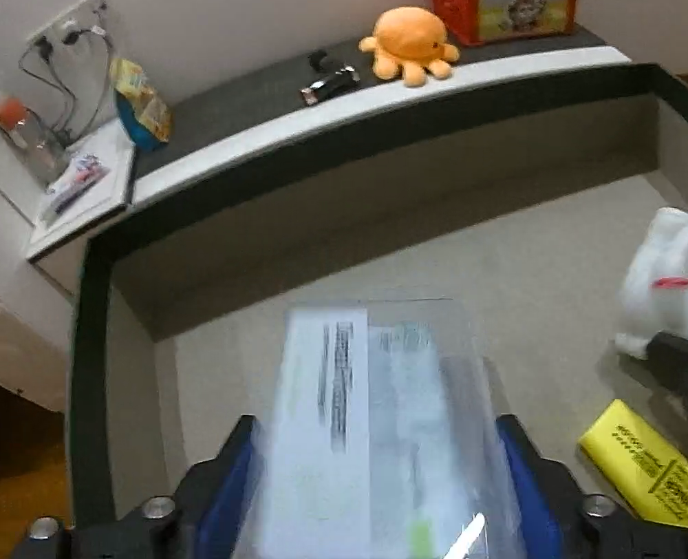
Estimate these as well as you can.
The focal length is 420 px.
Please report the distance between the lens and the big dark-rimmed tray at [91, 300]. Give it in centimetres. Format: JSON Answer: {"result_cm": 15}
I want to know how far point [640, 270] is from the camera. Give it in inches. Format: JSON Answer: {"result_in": 4}
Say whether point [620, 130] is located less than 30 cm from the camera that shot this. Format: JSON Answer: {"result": true}
